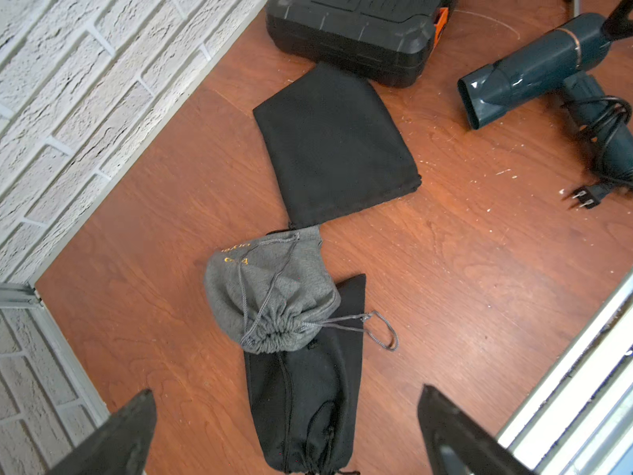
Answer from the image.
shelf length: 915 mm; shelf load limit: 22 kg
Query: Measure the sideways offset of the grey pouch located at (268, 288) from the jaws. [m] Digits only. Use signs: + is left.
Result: 0.020
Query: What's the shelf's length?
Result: The shelf is 915 mm long.
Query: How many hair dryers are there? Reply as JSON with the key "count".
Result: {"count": 1}
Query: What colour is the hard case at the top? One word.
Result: Black
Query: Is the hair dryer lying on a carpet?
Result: No, it's on a wood-look surface.
